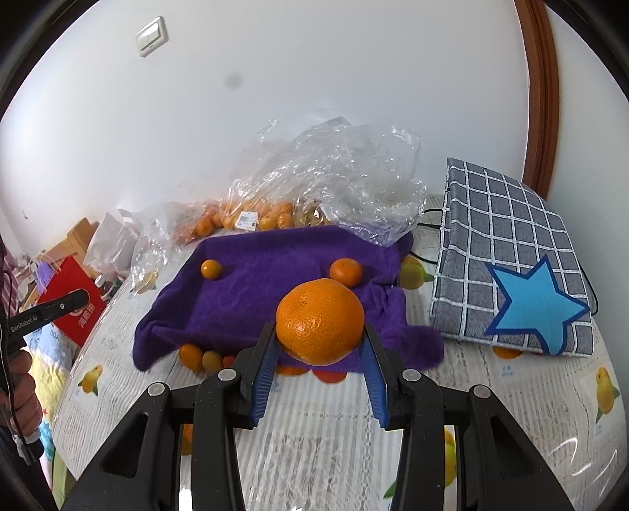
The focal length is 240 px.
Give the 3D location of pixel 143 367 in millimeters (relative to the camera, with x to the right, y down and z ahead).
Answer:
(-237, 134, 241)

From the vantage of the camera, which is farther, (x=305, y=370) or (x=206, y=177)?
(x=206, y=177)

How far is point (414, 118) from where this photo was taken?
38.4cm

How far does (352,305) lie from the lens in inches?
4.12

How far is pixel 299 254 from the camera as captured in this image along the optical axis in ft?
1.254

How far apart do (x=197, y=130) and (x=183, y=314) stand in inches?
16.40

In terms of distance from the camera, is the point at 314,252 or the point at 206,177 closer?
the point at 314,252

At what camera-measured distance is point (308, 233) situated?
14.97 inches

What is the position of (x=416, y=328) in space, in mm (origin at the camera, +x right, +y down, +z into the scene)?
(90, 56, 208)

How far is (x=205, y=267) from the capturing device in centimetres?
35.8

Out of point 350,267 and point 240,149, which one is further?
point 240,149

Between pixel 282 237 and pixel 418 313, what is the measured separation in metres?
0.239

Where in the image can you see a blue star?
(534, 306)

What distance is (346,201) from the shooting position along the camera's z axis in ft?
1.229

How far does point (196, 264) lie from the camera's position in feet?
1.254

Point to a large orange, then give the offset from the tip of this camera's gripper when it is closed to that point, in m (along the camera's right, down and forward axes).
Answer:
(319, 325), offset (-0.001, -0.013, -0.032)

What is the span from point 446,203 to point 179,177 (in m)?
0.621

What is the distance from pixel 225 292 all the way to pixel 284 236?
0.423 ft

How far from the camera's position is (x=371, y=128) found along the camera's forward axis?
0.254 meters
